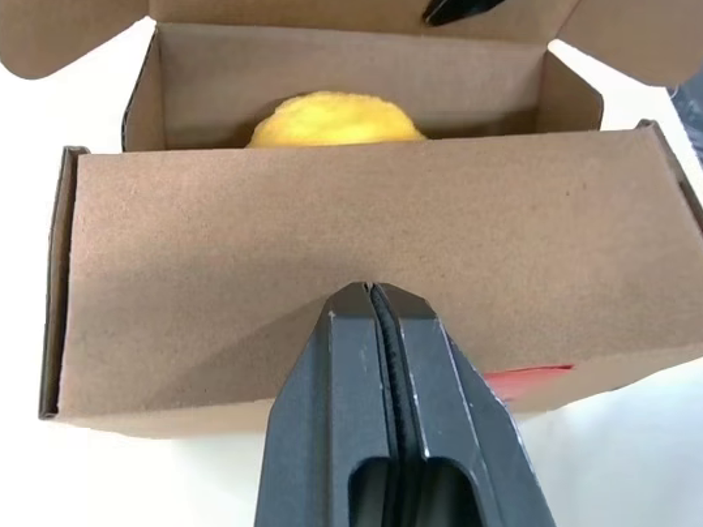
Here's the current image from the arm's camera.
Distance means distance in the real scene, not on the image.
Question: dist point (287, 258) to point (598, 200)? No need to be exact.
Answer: ~3in

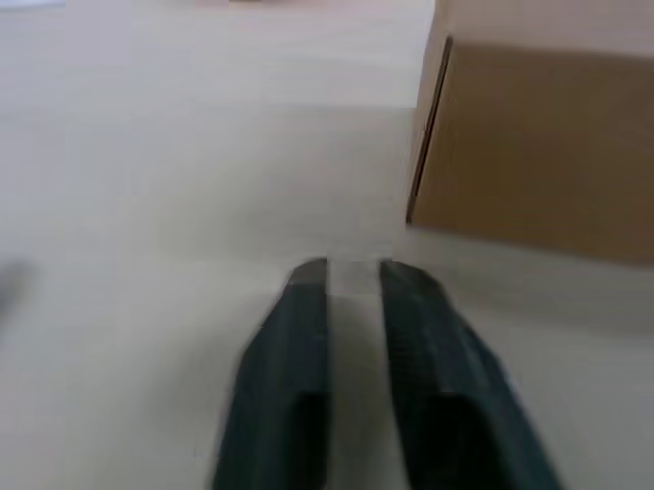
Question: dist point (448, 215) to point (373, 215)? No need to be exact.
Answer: ~1in

